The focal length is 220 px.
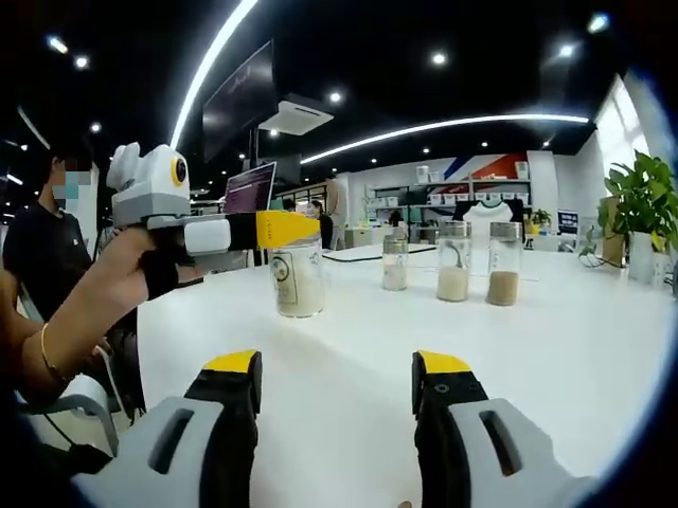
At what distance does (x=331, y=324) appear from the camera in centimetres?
26.7

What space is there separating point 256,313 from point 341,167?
18.574 feet

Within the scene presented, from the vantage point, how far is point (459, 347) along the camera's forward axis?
18.3 cm

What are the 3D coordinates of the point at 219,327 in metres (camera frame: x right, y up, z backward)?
(-0.150, -0.095, -0.250)

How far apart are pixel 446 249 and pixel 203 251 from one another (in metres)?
0.306

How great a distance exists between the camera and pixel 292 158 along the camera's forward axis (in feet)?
6.824

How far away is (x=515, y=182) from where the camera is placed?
3.385 m

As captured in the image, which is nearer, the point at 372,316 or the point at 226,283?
the point at 372,316

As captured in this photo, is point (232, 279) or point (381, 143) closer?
point (232, 279)

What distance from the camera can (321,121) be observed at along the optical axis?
9.907 feet

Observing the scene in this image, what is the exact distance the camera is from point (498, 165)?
3.785 metres

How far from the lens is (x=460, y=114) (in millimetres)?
3024

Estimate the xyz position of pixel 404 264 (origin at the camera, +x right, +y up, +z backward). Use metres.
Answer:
(0.118, -0.018, -0.380)

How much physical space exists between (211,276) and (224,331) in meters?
0.361

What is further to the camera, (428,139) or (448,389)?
(428,139)

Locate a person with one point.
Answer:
(42, 254)

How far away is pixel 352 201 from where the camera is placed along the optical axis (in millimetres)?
5778

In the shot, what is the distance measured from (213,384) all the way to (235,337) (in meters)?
0.180
